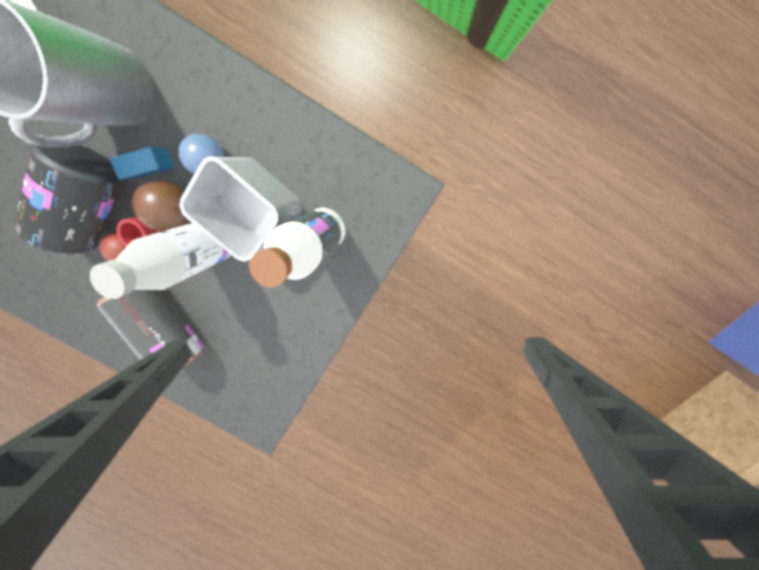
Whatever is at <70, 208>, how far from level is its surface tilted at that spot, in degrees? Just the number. 47
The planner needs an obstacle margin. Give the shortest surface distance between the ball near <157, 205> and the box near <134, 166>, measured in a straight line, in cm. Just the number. 1
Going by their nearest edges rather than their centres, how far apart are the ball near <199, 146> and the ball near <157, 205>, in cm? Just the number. 3
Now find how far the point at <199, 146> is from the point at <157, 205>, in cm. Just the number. 8
